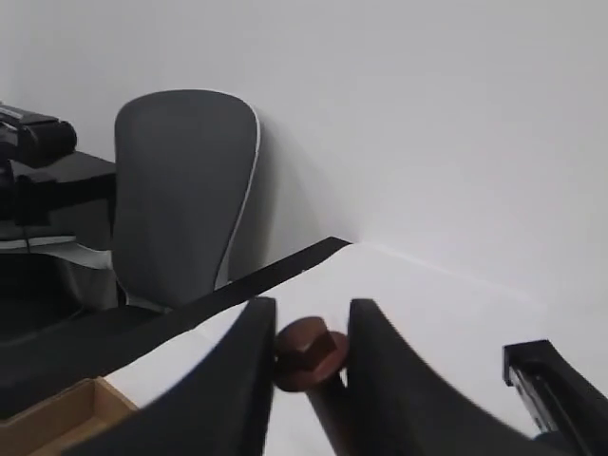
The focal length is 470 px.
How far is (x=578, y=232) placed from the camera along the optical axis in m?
0.663

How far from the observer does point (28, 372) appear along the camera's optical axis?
986 millimetres

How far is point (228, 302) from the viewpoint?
0.683 m

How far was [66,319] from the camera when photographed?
1787mm

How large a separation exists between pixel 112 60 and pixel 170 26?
281 mm

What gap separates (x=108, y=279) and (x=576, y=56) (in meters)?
1.473

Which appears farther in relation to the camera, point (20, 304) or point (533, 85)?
point (20, 304)

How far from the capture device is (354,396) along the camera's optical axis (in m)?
0.104

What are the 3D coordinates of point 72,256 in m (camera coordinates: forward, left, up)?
(1.208, 0.593, -0.124)

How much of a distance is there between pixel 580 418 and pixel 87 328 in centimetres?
118.1

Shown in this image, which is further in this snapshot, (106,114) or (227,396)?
(106,114)

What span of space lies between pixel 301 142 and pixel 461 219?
34.3 centimetres

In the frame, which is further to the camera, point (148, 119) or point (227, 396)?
point (148, 119)

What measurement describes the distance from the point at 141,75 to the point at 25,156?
14.13 inches

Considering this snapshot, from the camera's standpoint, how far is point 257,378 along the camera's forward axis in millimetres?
91

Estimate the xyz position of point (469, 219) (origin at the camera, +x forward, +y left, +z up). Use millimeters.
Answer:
(755, -264, -20)

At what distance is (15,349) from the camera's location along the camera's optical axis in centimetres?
106.3

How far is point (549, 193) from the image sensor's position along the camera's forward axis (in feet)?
2.214

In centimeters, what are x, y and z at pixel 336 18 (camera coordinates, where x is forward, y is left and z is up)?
(81.2, -5.5, 32.6)

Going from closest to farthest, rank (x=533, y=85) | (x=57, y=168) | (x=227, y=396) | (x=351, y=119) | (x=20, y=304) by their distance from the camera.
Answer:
(x=227, y=396), (x=533, y=85), (x=351, y=119), (x=57, y=168), (x=20, y=304)

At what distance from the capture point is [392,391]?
76 mm

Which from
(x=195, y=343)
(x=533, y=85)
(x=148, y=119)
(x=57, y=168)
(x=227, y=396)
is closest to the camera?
(x=227, y=396)

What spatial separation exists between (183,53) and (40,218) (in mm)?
562
